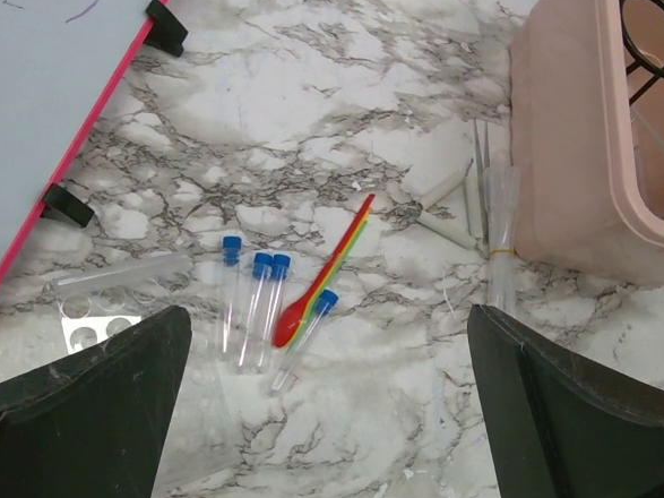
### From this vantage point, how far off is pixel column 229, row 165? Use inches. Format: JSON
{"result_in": 14.6}

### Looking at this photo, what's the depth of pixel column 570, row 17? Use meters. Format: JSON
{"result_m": 0.387}

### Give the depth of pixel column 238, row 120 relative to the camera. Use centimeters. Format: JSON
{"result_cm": 38.3}

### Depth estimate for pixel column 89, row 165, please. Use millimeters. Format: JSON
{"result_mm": 340}

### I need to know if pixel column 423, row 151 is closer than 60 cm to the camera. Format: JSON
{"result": true}

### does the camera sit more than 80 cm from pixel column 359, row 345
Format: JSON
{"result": false}

